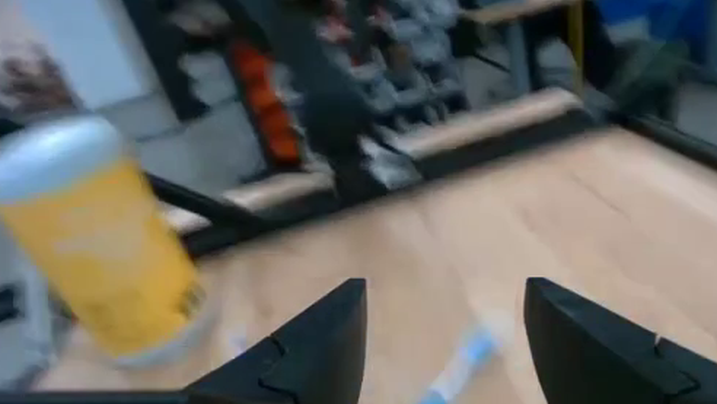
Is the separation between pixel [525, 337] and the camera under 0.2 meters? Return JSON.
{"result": false}

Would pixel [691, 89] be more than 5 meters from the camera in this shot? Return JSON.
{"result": false}

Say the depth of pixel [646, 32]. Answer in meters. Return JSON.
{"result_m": 3.037}

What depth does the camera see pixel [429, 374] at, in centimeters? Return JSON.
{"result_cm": 35.0}

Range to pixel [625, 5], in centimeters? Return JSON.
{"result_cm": 313.3}

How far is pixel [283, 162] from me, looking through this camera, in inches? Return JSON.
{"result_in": 100.7}

